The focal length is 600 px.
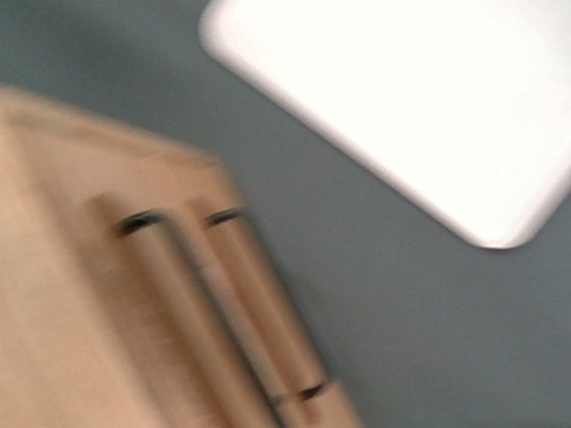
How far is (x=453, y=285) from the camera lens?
1.921 feet

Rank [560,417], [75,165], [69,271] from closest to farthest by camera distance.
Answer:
[69,271] → [75,165] → [560,417]

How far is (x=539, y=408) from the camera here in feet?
1.848

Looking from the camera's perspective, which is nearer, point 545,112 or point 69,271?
point 69,271

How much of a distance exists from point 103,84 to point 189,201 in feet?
0.798

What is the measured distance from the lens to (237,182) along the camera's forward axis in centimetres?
64.1

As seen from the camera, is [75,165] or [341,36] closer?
[75,165]

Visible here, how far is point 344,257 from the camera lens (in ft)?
2.012

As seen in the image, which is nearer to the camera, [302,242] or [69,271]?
[69,271]

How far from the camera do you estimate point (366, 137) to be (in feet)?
1.990

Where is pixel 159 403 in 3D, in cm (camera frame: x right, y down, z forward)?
(-6.3, 9.6, 30.3)

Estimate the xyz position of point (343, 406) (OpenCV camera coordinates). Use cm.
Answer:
(5.8, 19.4, 58.9)

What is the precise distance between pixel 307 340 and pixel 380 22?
0.332 meters

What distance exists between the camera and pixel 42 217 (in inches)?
12.42

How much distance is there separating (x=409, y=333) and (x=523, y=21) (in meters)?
0.327

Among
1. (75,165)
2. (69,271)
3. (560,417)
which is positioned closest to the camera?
(69,271)

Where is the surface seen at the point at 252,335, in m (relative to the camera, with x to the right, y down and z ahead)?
(-0.026, 0.099, 0.487)

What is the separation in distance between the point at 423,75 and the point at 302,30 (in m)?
0.133

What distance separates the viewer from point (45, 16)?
2.294 ft

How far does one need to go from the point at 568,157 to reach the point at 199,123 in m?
0.376

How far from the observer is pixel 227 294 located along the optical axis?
1.589 ft

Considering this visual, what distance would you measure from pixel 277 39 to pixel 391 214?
0.214 metres

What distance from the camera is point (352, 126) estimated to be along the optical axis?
0.610 metres
